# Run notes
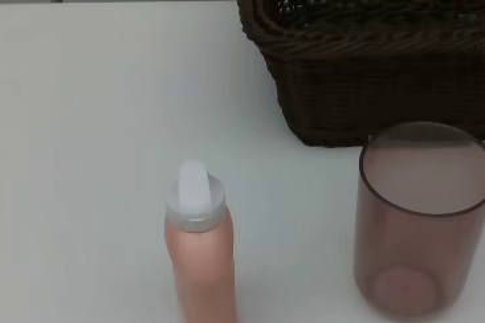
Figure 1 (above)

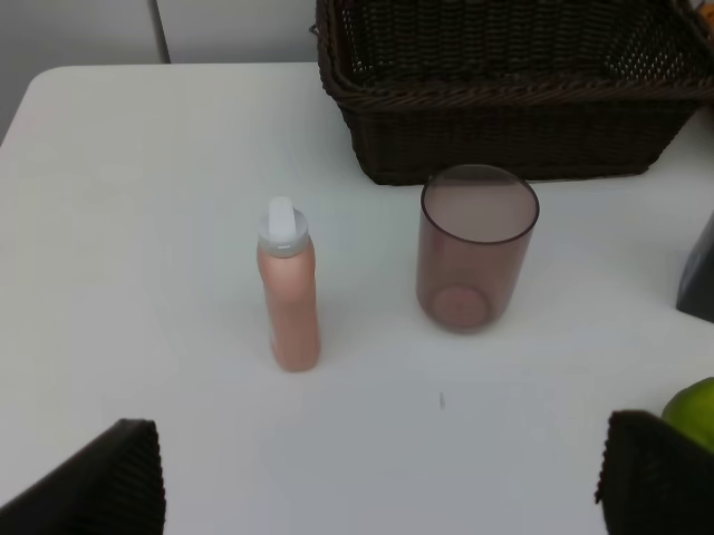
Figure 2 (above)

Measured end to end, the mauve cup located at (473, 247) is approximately 11.0 centimeters.
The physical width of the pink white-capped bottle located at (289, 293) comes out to 3.0 centimeters.
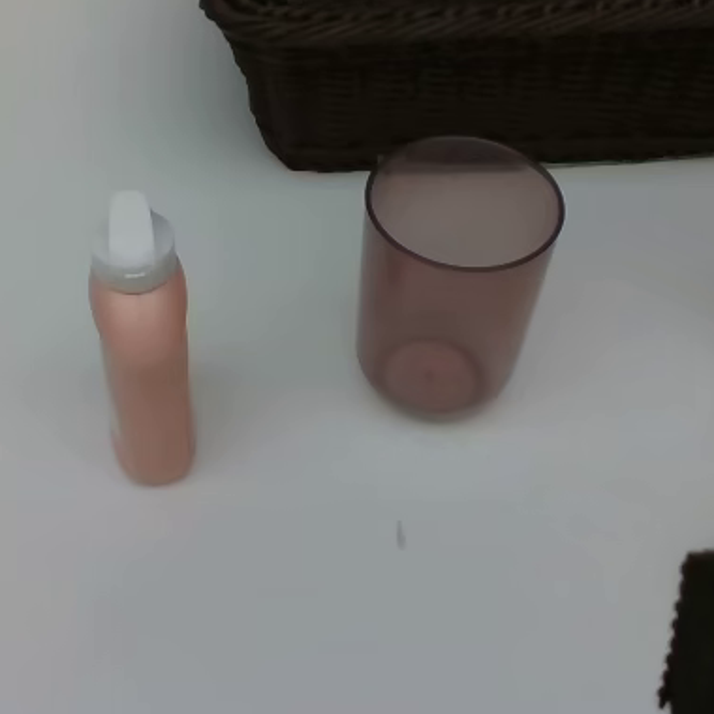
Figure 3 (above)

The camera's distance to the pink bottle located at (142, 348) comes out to 38.1 centimeters.
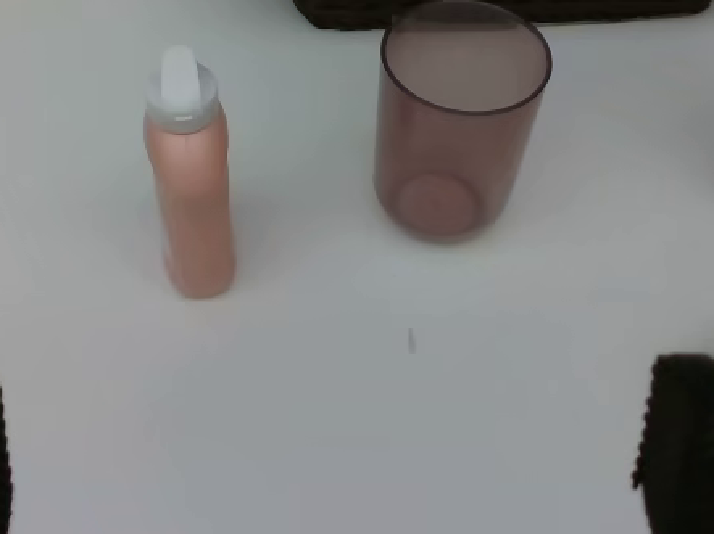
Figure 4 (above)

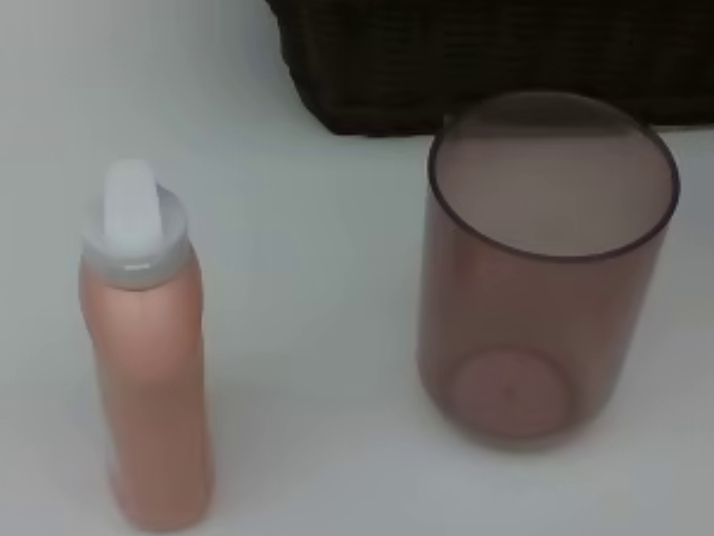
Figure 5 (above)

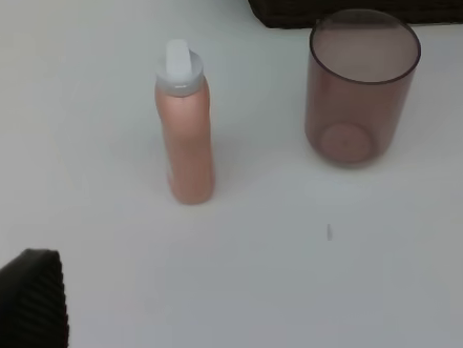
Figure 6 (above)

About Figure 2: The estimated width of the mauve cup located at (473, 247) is 6.4 centimeters.
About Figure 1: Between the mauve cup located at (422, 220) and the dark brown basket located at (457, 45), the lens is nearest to the mauve cup.
